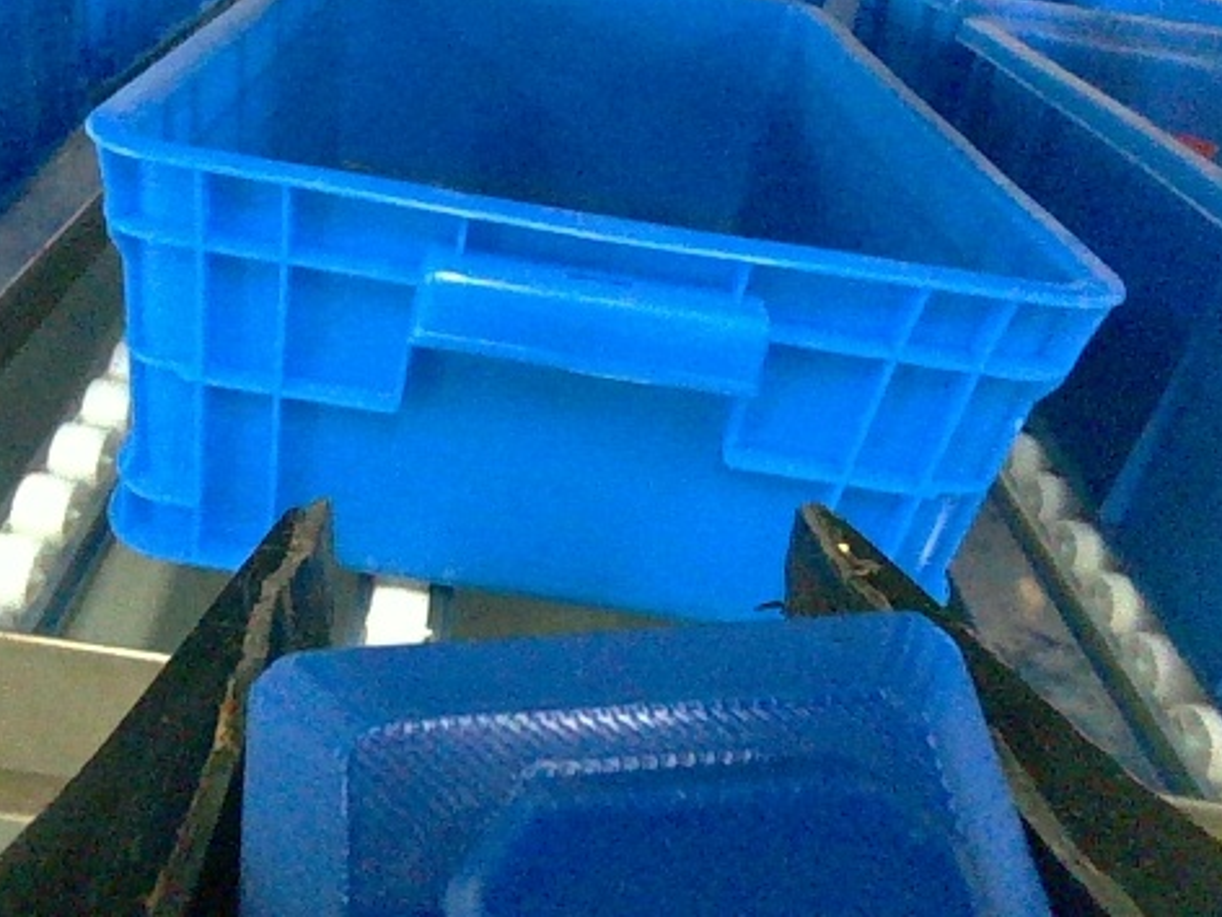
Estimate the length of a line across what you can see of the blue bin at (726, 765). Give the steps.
Actual span ~ 4.6 cm
Edge pixels: (247, 765), (998, 765)
Apparent span = 998 - 247 = 751 px
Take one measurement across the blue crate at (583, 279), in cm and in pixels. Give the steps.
Actual span ~ 29.4 cm
Edge pixels: (111, 230), (1089, 333)
Apparent span = sqrt((1089 - 111)**2 + (333 - 230)**2) = 983 px
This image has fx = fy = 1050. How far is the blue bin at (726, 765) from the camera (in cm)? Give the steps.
Depth = focal length * actual span / apparent span = 1050 * 4.6 / 751 = 6.4 cm
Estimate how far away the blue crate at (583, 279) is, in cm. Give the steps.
Depth = focal length * actual span / apparent span = 1050 * 29.4 / 983 = 31.4 cm
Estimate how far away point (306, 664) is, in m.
0.074
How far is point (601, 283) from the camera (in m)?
0.298
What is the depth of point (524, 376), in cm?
32.5
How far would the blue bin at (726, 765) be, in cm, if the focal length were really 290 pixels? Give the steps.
Depth = focal length * actual span / apparent span = 290 * 4.6 / 751 = 1.8 cm
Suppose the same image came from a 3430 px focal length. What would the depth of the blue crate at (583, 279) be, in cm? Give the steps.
Depth = focal length * actual span / apparent span = 3430 * 29.4 / 983 = 102.6 cm
